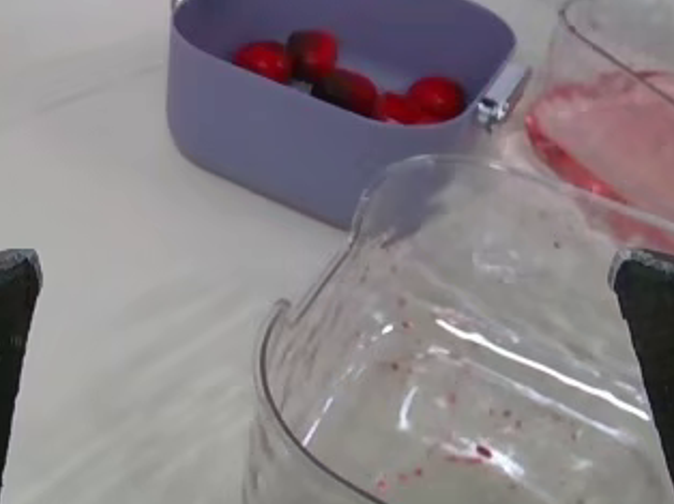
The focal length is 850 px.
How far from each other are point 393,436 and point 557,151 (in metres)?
0.193

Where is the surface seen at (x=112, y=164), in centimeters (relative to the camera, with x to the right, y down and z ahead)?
(-10.1, -4.0, 37.4)

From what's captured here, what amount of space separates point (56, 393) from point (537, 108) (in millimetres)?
276

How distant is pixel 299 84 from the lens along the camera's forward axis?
43.7cm

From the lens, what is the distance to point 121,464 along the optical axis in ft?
0.862

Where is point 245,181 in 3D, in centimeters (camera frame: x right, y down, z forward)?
(-4.1, -3.2, 37.6)

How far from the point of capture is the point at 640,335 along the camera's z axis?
0.325 feet

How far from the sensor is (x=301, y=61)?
438 millimetres

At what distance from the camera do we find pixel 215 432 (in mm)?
277

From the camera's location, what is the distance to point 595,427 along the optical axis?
31.7cm

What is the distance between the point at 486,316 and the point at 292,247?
82 mm

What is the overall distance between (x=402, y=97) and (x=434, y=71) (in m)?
0.028

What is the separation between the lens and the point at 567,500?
0.292 m

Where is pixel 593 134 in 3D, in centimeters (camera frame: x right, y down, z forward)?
(11.9, -5.6, 40.7)

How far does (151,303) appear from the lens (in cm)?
31.5

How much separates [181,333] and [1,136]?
0.145m

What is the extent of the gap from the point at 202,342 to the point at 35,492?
0.080 m

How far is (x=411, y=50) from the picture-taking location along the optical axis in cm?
45.2
